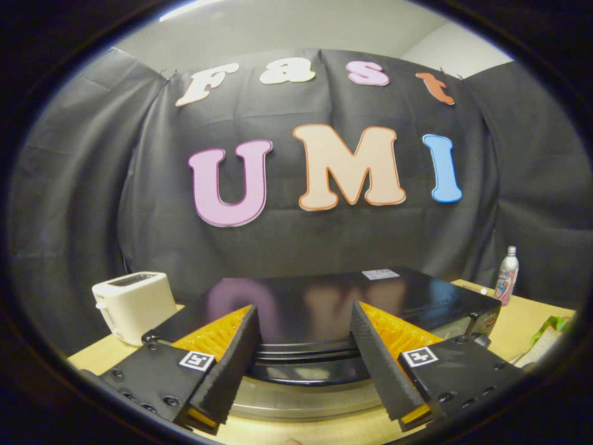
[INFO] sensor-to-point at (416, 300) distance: 18.0 centimetres
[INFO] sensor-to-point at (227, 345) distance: 8.6 centimetres
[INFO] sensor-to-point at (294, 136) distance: 61.6 centimetres
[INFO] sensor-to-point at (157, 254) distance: 61.5 centimetres
